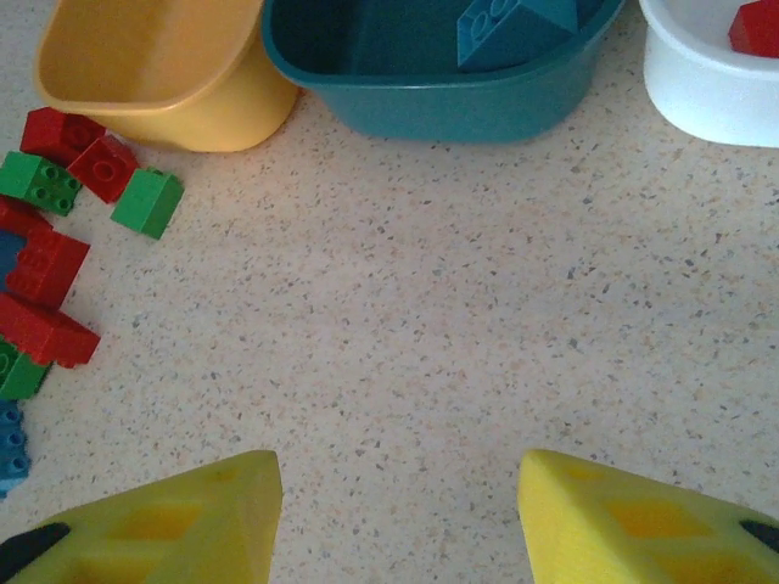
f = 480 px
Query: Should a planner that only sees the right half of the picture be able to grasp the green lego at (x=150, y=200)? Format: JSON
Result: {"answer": "no"}
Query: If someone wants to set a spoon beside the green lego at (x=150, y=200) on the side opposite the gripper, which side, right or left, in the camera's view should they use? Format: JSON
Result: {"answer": "left"}
